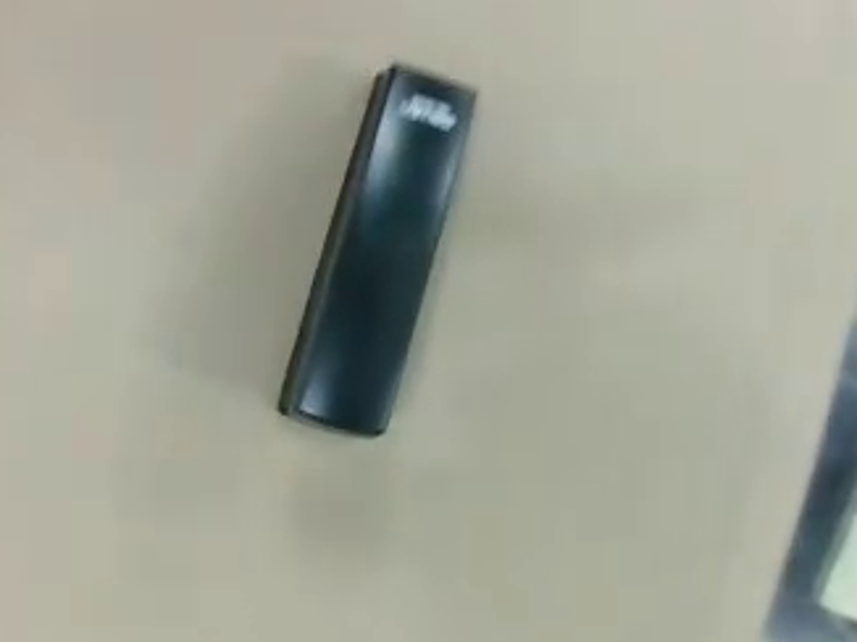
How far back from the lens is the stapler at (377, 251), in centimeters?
26.8
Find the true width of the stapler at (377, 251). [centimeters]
3.1
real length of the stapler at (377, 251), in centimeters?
11.0
